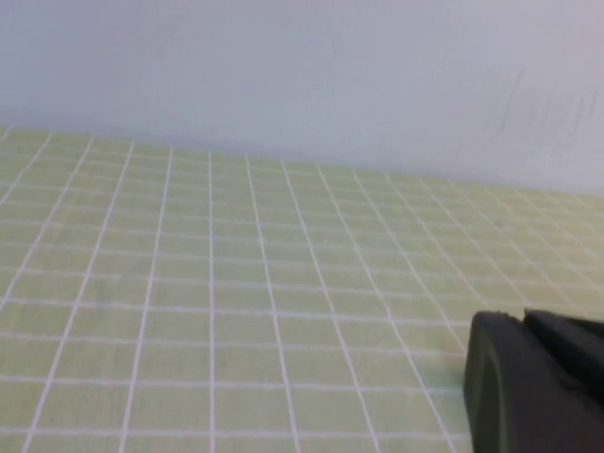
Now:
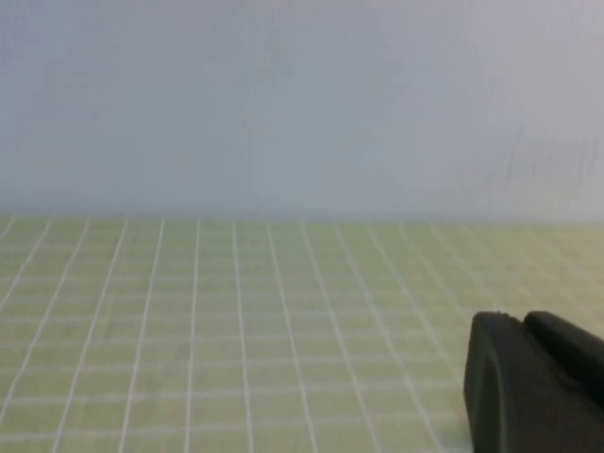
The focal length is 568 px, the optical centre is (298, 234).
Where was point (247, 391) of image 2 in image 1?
[212, 310]
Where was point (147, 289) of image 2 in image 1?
[108, 203]
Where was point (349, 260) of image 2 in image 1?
[333, 201]
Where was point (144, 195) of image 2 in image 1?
[115, 112]
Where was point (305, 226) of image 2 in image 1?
[287, 165]
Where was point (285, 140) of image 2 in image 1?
[275, 65]
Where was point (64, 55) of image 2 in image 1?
out of view
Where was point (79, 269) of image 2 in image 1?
[34, 176]
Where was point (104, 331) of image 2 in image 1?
[54, 238]
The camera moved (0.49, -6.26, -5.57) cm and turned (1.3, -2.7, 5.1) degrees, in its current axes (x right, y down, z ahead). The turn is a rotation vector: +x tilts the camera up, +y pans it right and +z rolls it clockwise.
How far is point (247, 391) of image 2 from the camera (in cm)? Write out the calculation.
Same point in image 1: (212, 310)
Lens distortion: small
Corrected for the turn = (212, 310) rotated by (-1.3, 2.7, -5.1) degrees = (247, 329)
Shift in y = 329 − 391 = -62 px
Pixels from centre = 329 − 234 = 95 px
Depth = (focal length × move down − pixels from centre × move ahead) ÷ shift = (568 × (-6.26) − 95 × (-5.57)) ÷ (-62) = (-3555.68 − (-529.15)) ÷ (-62) = -3026.53 ÷ (-62) = 48.8 cm
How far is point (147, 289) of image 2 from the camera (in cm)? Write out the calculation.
Same point in image 1: (108, 203)
Lens distortion: small
Corrected for the turn = (108, 203) rotated by (-1.3, 2.7, -5.1) degrees = (136, 232)
Shift in y = 232 − 289 = -57 px
Pixels from centre = 232 − 234 = -2 px
Depth = (focal length × move down − pixels from centre × move ahead) ÷ shift = (568 × (-6.26) − (-2) × (-5.57)) ÷ (-57) = (-3555.68 − 11.14) ÷ (-57) = -3566.82 ÷ (-57) = 62.6 cm
